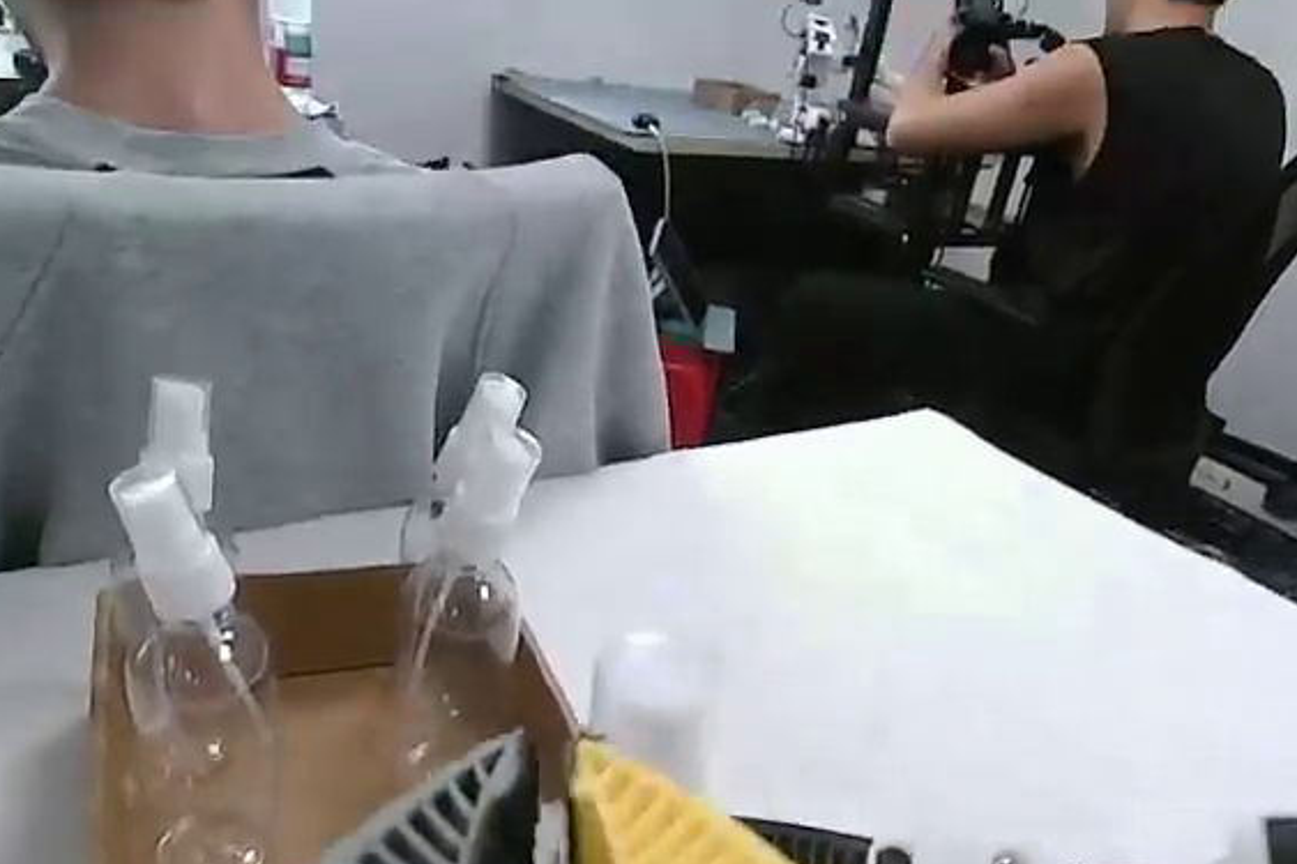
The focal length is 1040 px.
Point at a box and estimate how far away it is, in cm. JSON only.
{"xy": [325, 620], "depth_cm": 42.7}
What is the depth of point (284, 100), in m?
0.54
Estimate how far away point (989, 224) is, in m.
1.92
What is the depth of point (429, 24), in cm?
222.4
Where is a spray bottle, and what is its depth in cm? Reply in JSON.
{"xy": [459, 609], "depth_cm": 34.2}
